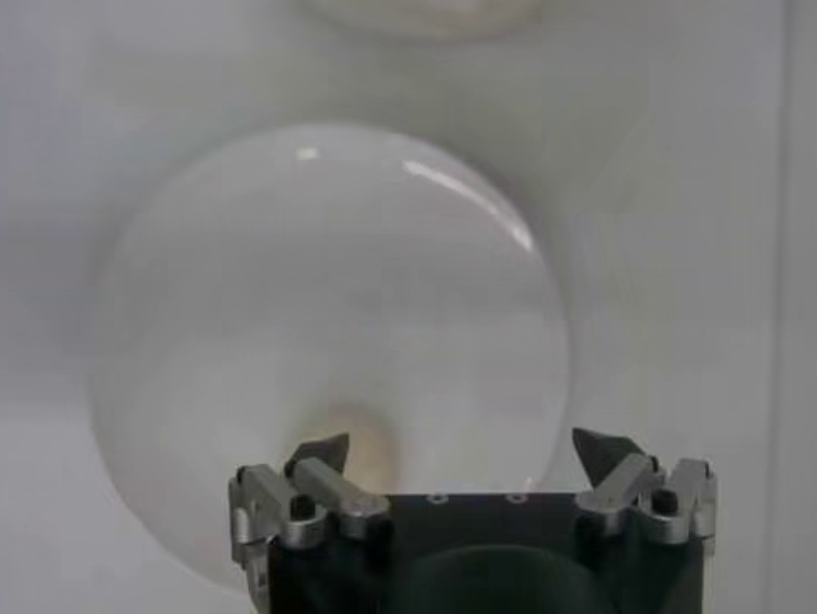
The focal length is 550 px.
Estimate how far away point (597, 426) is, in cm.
41.6
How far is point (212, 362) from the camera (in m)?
0.359
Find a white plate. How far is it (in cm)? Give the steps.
Pixel: (329, 297)
Edges: (94, 408), (543, 264)
Apparent span = √((543 - 94)² + (408 - 264)²) = 472 px
True span ≈ 30.6 cm
Depth = focal length × true span / apparent span = 550 × 30.6 / 472 = 35.7 cm
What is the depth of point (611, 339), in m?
0.417
